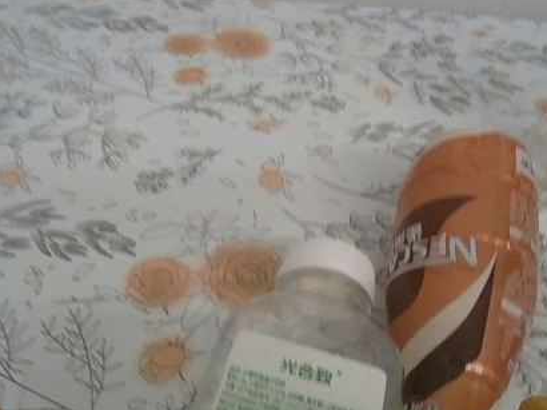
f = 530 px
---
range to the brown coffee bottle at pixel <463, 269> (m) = 0.194
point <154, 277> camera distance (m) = 0.240
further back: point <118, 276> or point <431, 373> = point <118, 276>
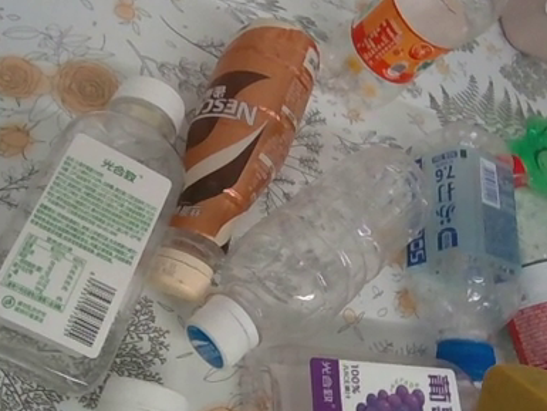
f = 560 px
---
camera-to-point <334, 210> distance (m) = 0.306
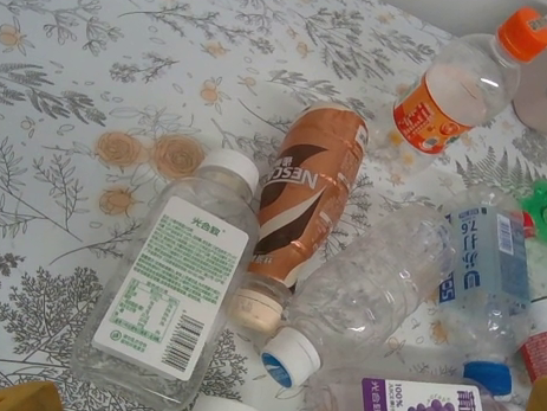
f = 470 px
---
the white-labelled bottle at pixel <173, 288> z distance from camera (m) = 0.251
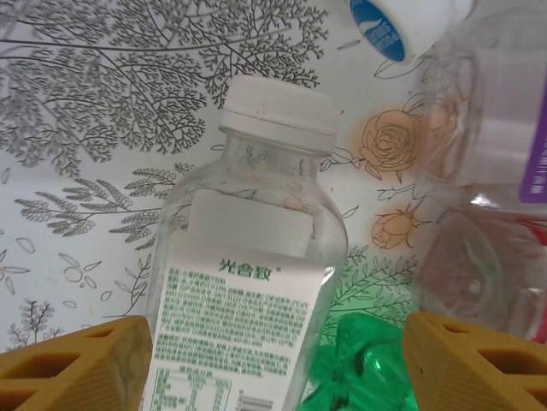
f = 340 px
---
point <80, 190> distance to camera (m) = 0.147
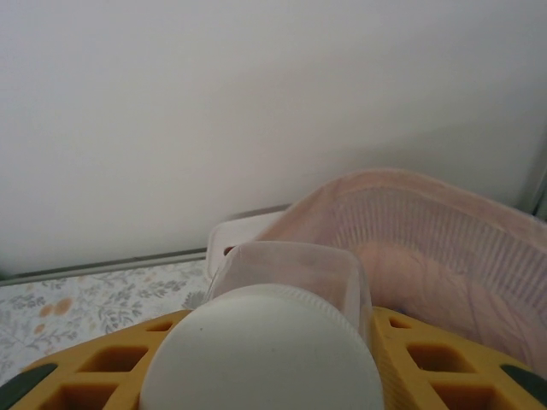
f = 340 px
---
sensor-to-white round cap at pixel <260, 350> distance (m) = 0.057
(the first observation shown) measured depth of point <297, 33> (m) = 0.404
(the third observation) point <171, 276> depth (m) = 0.254
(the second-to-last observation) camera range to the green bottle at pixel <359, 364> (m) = 0.130
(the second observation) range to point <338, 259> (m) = 0.288
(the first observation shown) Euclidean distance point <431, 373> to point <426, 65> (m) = 0.268
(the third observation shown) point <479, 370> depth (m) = 0.325
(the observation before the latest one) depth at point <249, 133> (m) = 0.102
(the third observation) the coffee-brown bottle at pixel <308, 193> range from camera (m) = 0.300
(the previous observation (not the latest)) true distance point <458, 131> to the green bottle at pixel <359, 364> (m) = 0.093
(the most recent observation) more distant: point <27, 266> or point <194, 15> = point <27, 266>
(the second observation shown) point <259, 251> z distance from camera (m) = 0.284
